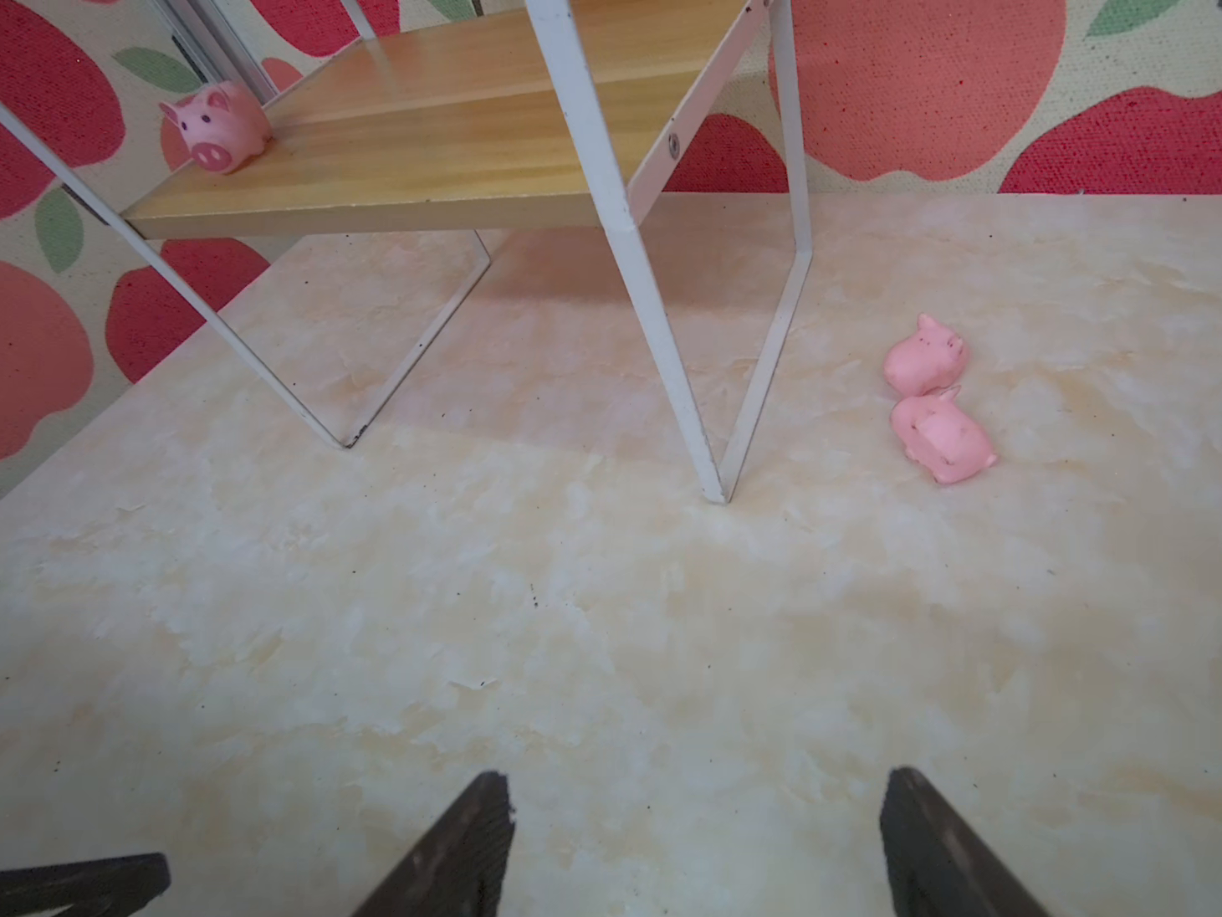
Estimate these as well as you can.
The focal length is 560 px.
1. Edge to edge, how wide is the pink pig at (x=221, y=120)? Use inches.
The pink pig at (x=221, y=120) is roughly 1.5 inches across.
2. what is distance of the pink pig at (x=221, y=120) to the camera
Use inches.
Relative to the camera, the pink pig at (x=221, y=120) sits at a depth of 10.4 inches.
